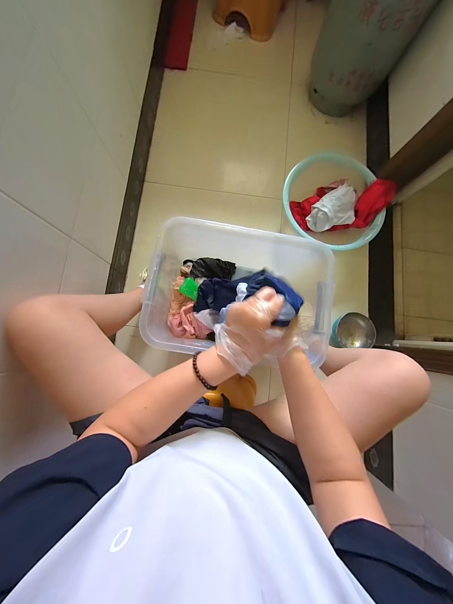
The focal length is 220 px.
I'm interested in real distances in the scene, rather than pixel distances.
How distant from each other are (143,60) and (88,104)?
0.447m

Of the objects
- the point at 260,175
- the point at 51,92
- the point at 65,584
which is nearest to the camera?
the point at 65,584

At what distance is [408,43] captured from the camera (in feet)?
2.407

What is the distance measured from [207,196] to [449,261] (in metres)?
1.053

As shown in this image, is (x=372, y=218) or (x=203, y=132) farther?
(x=203, y=132)

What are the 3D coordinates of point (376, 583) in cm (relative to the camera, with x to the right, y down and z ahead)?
(14.4, 26.9, 20.9)

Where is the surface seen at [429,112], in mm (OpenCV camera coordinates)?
(635, -593, 683)

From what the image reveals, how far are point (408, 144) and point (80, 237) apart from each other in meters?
1.095

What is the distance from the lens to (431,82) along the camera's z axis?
67.9 centimetres

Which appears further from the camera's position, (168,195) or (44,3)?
(168,195)

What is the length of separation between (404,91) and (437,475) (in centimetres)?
122.3

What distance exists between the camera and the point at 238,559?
0.602ft

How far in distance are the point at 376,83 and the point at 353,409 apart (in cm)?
116.4

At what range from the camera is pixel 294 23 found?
979 mm

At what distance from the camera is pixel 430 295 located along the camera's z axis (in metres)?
0.929

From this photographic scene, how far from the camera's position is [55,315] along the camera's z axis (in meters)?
0.393

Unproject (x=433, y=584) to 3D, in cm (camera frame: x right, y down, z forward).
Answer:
(18.2, 24.8, 19.2)

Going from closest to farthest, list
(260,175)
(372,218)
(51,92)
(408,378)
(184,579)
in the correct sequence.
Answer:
(184,579) → (408,378) → (51,92) → (372,218) → (260,175)

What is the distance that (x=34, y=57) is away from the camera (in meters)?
0.381

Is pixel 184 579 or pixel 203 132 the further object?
pixel 203 132

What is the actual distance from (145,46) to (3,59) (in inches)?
27.19

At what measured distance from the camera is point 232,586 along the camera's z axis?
0.169 metres

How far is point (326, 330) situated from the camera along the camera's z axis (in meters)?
0.572
